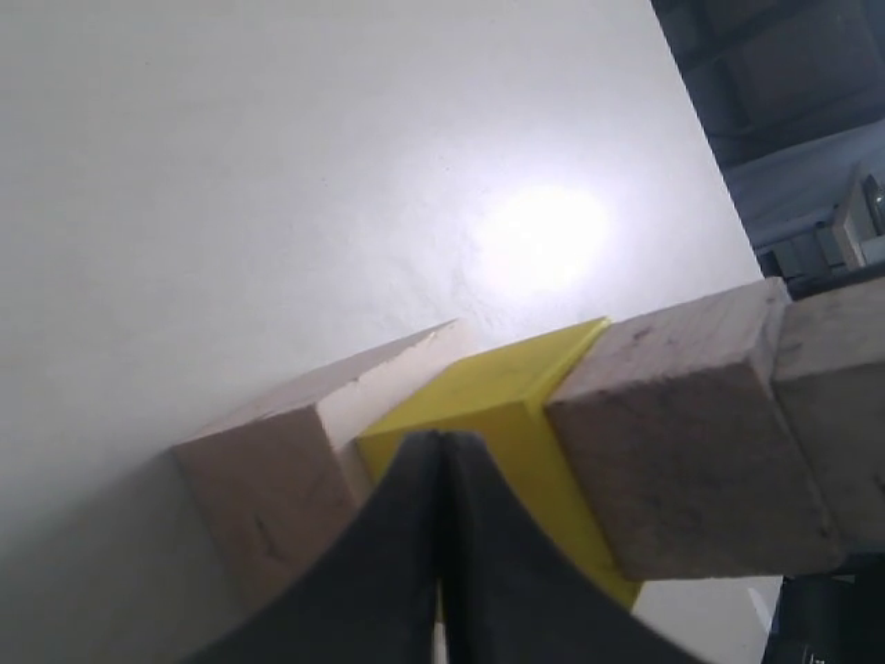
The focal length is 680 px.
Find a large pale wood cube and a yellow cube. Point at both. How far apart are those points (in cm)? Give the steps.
Large pale wood cube: pixel (689, 466), depth ≈ 14.9 cm
Yellow cube: pixel (492, 393), depth ≈ 17.7 cm
Offset in the image plane ≈ 4.2 cm
Depth offset = 17.7 - 14.9 = 2.8 cm
Total distance = sqrt(offset in the image plane^2 + depth offset^2) = sqrt(4.2^2 + 2.8^2) = 5.0 cm
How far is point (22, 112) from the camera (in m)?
0.235
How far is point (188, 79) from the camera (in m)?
0.291
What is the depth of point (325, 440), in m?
0.190
